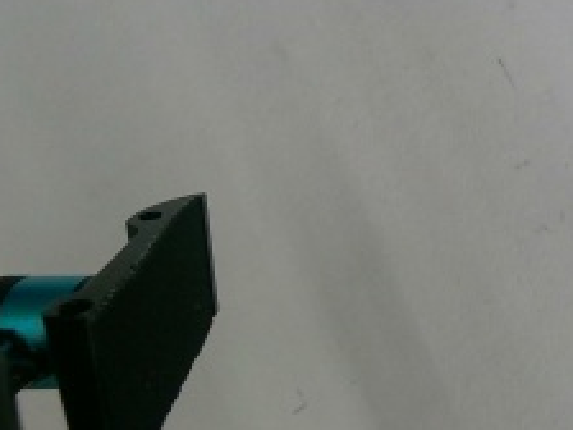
Query: I want the one farther from the camera, point (111, 341) or point (356, 175). Reply in plain English.
Result: When point (111, 341) and point (356, 175) are compared by camera distance, the farther is point (356, 175).
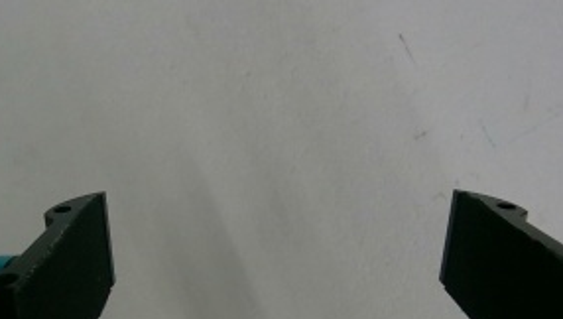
Query: I want the one farther from the camera, point (497, 34) or point (121, 44). Reply in plain English.
Result: When point (497, 34) and point (121, 44) are compared by camera distance, the farther is point (497, 34).
